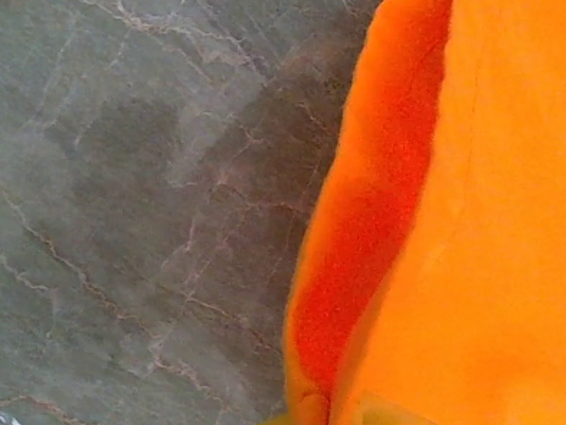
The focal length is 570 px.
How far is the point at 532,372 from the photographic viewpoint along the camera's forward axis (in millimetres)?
189

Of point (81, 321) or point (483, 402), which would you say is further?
point (483, 402)

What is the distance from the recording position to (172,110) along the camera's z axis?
164 mm

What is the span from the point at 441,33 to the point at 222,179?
8.1 cm

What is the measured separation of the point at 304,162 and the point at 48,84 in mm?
75

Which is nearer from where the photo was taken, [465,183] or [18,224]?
[18,224]

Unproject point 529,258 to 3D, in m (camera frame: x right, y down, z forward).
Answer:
(0.084, 0.016, 0.188)

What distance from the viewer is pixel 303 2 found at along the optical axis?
0.558 ft

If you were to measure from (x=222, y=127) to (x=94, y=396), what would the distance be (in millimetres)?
87

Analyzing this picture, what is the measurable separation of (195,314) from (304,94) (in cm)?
7.5

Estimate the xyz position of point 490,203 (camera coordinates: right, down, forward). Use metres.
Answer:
(0.068, -0.003, 0.181)

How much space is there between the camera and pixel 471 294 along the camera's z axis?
0.181 meters

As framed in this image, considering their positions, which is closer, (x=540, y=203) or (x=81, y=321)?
(x=81, y=321)

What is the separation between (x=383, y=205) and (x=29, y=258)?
10.0cm

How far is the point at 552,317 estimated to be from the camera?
19.2 centimetres

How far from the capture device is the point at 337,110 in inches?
6.96

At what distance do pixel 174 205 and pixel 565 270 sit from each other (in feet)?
0.442

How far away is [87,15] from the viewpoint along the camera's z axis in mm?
155

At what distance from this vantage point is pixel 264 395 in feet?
0.592

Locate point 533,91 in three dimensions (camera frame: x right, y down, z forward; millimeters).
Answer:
(84, -41, 185)

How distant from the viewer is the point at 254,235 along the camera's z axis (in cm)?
17.4
